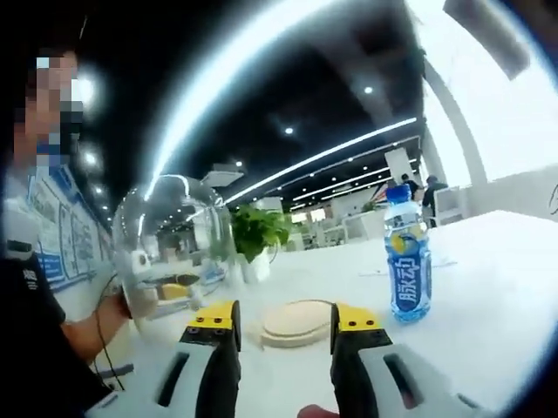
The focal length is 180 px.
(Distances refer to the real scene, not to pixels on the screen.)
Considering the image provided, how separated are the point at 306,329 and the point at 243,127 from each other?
303.2 centimetres

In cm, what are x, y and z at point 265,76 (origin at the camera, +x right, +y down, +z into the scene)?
(-26.7, -173.7, 183.4)

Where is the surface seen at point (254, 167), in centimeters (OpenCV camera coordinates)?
(-72.5, -103.5, 397.4)

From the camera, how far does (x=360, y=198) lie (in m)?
5.159

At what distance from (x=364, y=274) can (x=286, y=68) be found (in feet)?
7.780

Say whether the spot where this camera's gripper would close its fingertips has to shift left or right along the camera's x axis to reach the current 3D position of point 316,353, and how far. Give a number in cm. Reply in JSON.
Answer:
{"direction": "right", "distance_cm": 3.0}

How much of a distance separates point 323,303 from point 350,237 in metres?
1.956

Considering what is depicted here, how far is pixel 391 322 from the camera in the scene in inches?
8.59

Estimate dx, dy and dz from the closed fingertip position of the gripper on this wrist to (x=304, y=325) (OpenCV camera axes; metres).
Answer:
(0.019, 0.132, 0.141)

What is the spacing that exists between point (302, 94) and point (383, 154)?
3.172 metres

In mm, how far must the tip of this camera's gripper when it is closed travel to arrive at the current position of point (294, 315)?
232

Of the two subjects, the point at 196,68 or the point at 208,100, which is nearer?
the point at 196,68

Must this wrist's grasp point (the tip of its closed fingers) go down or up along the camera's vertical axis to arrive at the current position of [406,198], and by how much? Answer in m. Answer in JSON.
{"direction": "up", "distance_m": 0.077}

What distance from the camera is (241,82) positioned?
1847mm

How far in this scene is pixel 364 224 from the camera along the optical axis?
1368 millimetres

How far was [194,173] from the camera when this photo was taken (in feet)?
11.854

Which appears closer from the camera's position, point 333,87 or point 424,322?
point 424,322

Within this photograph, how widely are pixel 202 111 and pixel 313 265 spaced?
8.302 feet

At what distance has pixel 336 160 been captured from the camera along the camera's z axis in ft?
14.374

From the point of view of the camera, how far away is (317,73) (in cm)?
188.9

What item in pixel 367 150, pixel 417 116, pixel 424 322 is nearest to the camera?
pixel 424 322

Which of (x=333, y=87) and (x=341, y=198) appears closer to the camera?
(x=333, y=87)

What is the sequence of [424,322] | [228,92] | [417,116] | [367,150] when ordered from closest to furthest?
[424,322], [228,92], [417,116], [367,150]

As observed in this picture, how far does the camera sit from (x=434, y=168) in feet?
10.726

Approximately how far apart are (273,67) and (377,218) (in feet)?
6.770

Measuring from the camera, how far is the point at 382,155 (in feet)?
14.257

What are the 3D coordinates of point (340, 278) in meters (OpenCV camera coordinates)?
(0.162, 0.195, 0.519)
